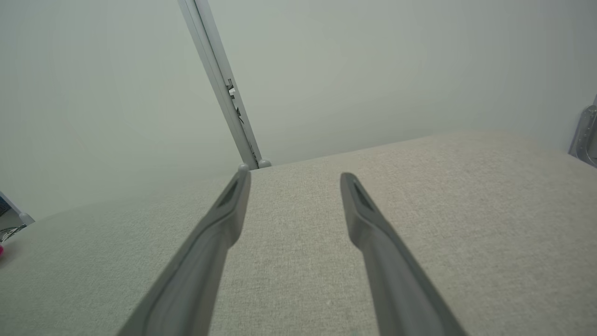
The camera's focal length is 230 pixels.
How far back from the lens is the spot at pixel (489, 176)? (in centimetres) A rough figure will do. Leave out the unit.
27
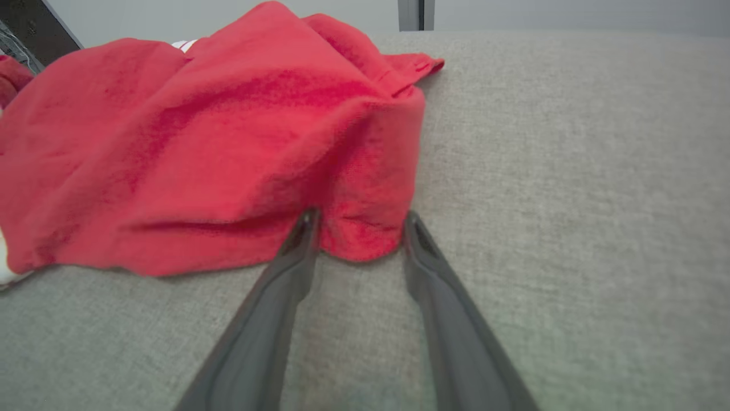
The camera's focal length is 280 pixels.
How far back from the lens is the spot at pixel (396, 387)? (in centimetres) A rough figure will do. Leave out the unit.
7
